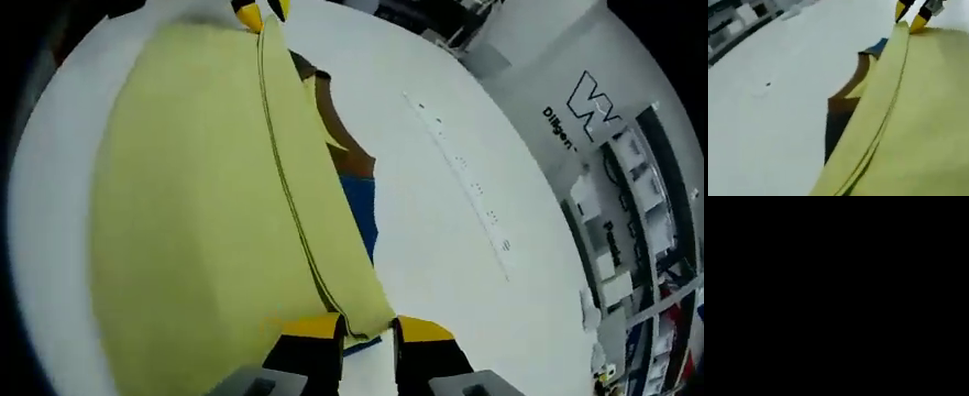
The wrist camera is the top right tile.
So how far is the white table near column 740, row 115 from the yellow garment near column 930, row 147? A rough figure will do.
Answer:
11 in
How far would I have to move to get from the spot at pixel column 891, row 1 to the spot at pixel column 751, row 10 in a straight line? A rough figure will do.
Answer:
83 in
What depth does the camera see the white table near column 740, row 115 at? A rough figure will do.
Answer:
10 in
Tell me how far into the scene the spot at pixel column 713, row 62 sits, measured from the camera. A rough figure will do.
Answer:
73 in
